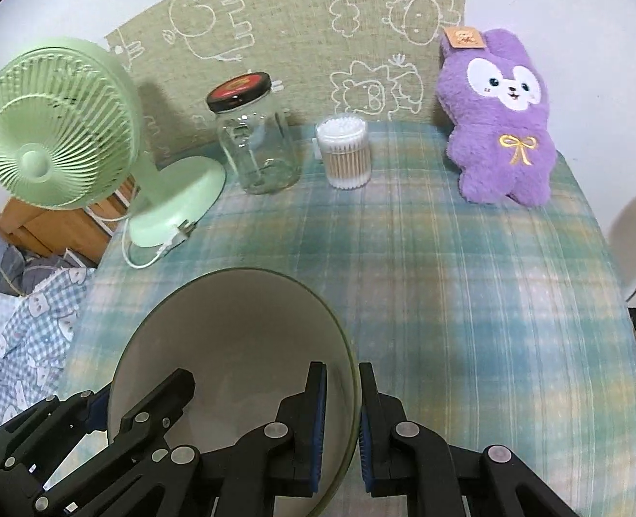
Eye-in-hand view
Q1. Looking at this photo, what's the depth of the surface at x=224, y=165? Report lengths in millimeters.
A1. approx. 430 mm

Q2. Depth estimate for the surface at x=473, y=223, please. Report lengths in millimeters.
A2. approx. 286 mm

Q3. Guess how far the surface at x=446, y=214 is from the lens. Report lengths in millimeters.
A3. approx. 299 mm

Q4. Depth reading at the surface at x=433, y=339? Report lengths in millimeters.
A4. approx. 229 mm

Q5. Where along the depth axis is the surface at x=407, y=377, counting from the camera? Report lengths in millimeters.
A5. approx. 215 mm

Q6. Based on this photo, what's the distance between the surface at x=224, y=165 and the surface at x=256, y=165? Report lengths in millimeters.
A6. approx. 135 mm

